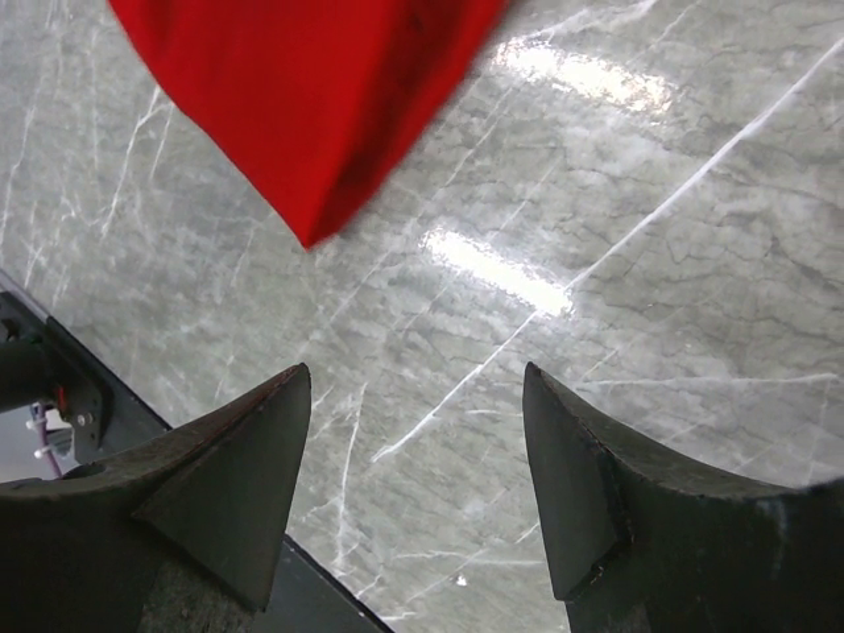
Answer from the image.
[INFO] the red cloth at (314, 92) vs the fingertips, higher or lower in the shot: higher
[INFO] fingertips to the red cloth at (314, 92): 181 mm
